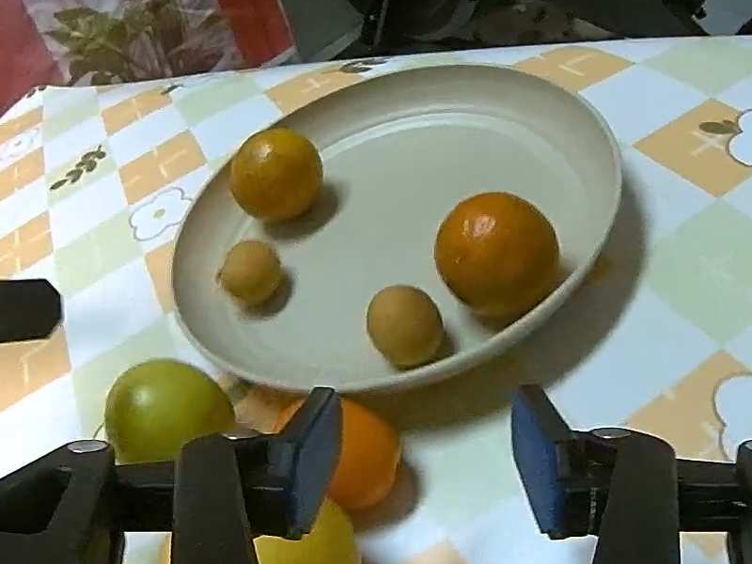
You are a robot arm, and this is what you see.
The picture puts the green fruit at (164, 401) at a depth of 0.218 metres.
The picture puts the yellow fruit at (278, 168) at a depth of 0.307 metres.
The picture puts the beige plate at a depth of 0.344 metres.
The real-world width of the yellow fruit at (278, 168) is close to 0.043 metres.
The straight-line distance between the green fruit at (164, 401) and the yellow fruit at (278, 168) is 0.125 metres.
